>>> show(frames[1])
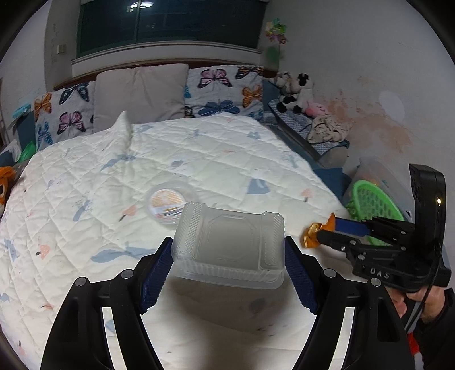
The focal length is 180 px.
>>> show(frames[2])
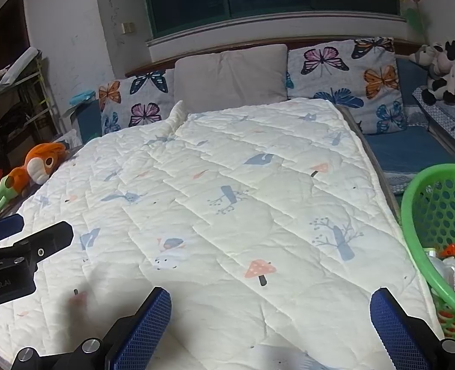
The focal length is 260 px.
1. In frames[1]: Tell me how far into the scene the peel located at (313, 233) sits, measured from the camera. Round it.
0.20 meters
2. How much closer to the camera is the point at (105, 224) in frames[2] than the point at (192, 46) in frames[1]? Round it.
0.89 meters
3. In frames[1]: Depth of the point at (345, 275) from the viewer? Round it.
0.19 meters
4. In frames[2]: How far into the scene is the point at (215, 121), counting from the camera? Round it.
0.62 meters
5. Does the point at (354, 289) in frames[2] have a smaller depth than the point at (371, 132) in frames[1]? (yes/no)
Yes
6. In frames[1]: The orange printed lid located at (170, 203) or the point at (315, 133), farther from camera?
The point at (315, 133)
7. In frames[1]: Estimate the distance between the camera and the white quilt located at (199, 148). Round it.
0.36 meters
